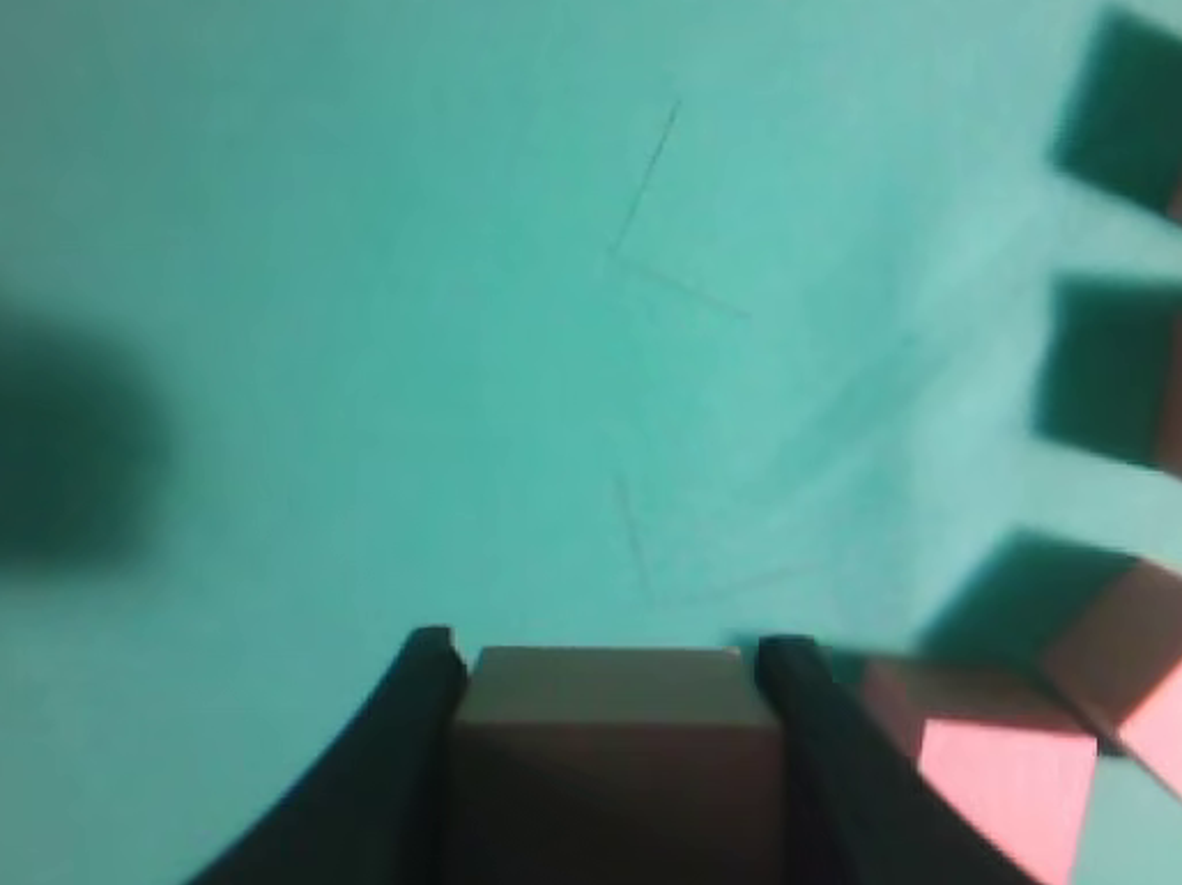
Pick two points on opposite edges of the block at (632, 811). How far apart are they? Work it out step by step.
Physical span ≈ 2.8 cm
Endpoints: (442, 811), (785, 811)
Span in the image = 785 - 442 = 343 px
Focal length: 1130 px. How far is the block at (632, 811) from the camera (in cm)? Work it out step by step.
Depth = focal length * physical span / span in the image = 1130 * 2.8 / 343 = 9.2 cm
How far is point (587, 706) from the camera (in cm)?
9.7
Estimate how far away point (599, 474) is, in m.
0.207
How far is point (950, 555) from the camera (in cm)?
21.5
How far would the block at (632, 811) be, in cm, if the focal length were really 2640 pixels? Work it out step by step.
Depth = focal length * physical span / span in the image = 2640 * 2.8 / 343 = 21.6 cm
